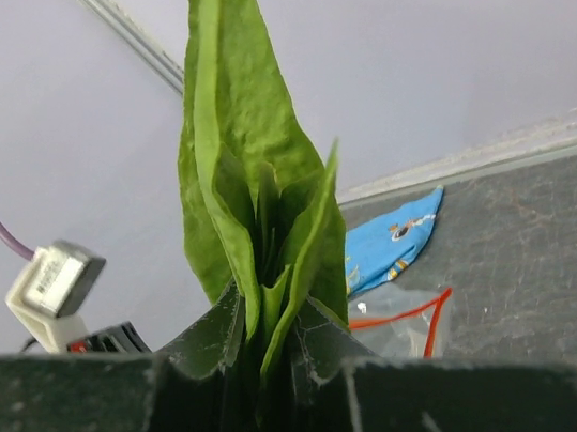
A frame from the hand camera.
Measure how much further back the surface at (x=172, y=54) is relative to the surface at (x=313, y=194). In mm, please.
725 millimeters
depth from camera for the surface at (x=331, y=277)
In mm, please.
130 millimeters
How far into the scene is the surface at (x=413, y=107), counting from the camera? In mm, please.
644 millimeters
